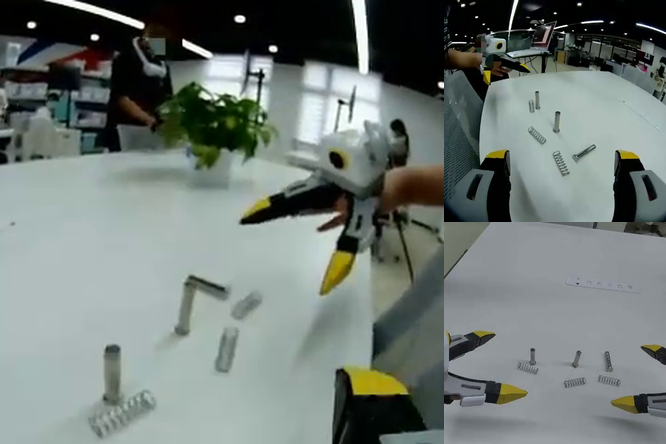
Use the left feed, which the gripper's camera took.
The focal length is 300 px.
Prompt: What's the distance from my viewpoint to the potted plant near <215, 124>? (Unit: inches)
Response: 36

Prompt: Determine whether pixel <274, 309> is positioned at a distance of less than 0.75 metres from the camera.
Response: Yes

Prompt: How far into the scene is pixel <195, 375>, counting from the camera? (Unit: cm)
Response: 24

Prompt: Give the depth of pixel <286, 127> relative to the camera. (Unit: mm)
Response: 4529

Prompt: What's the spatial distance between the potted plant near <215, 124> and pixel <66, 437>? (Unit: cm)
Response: 90

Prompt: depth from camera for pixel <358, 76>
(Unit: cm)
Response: 397

